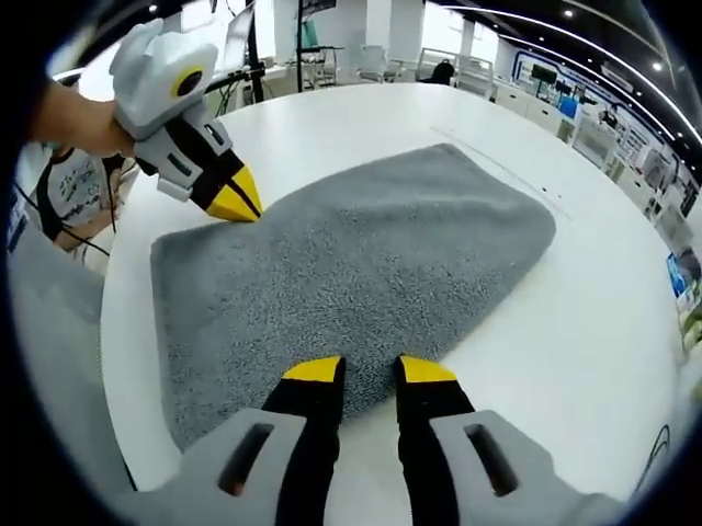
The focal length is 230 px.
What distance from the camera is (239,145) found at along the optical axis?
1.058ft

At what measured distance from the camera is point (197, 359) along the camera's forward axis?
0.363ft

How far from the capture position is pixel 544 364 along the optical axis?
120 millimetres

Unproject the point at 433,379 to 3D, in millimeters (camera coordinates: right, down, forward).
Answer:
(30, 52, 85)

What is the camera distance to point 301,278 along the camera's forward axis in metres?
0.151

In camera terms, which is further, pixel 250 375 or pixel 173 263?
pixel 173 263

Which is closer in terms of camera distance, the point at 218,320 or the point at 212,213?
the point at 218,320

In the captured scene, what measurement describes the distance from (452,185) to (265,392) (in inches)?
9.41

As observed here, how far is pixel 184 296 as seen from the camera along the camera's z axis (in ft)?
0.451

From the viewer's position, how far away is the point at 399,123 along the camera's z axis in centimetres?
37.3

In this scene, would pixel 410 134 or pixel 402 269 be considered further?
pixel 410 134

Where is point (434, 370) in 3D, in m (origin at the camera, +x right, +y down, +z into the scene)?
(0.032, 0.051, 0.092)

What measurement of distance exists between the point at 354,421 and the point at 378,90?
0.777 metres

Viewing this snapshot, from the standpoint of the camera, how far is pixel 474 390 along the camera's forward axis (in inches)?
4.55

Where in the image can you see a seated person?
(60, 202)

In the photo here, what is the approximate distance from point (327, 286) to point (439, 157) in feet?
0.709

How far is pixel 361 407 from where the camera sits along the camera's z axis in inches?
4.21

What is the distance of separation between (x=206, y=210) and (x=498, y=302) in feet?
0.758
